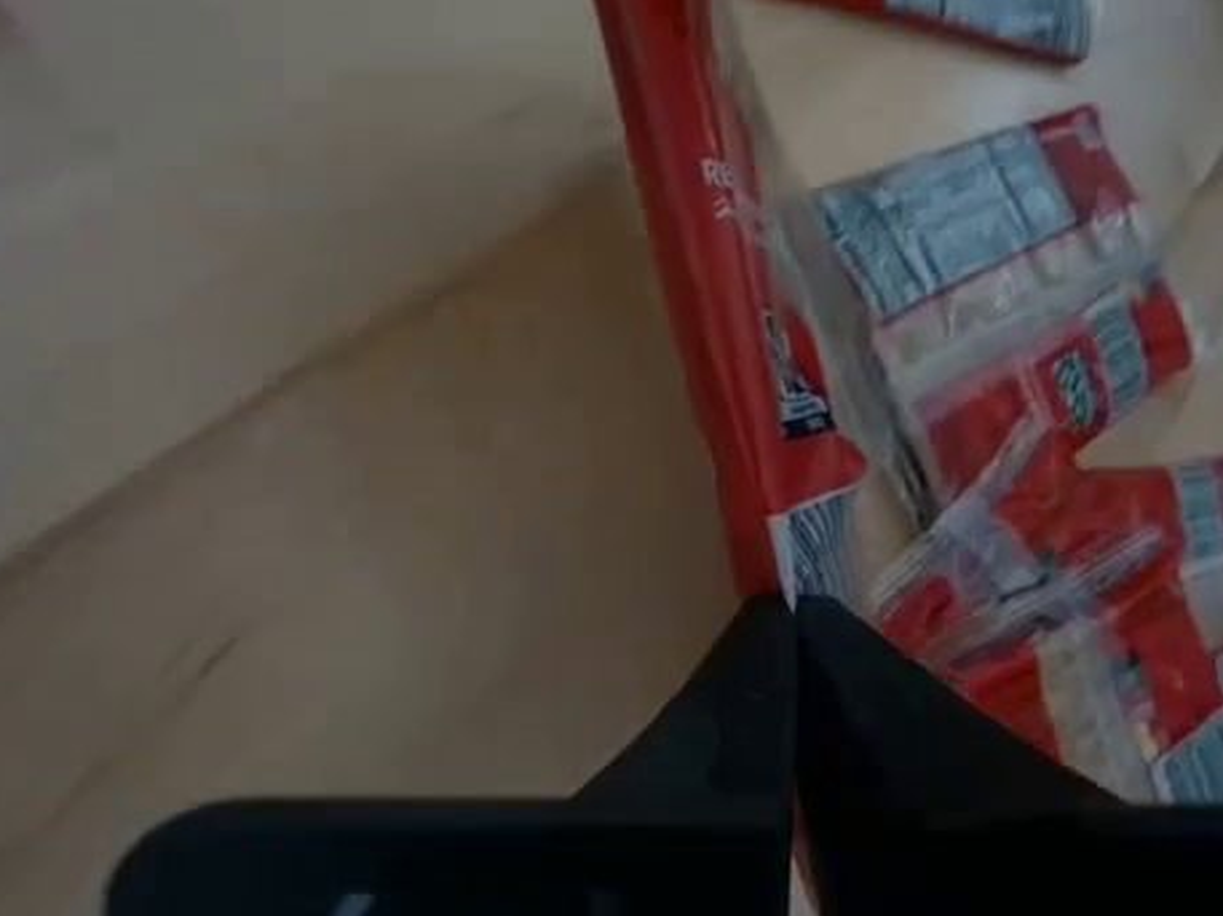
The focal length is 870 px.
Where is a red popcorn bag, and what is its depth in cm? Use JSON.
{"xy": [1061, 33], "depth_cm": 31.7}
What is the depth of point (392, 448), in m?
0.165
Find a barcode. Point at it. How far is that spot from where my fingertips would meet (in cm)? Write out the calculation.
Where the fingertips would meet: pixel (797, 636), depth ~ 11.0 cm
Barcode: pixel (1197, 475), depth ~ 29.6 cm
Forward = object depth - fingertip depth = 29.6 - 11.0 = 18.6 cm
Right of the fingertips ~ 15.5 cm
Down from the fingertips ~ -2.2 cm
Distance = sqrt(forward**2 + right**2 + down**2) = sqrt(18.6**2 + 15.5**2 + (-2.2)**2) = 24.3 cm
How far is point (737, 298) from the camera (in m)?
0.102
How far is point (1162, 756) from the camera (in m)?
0.227
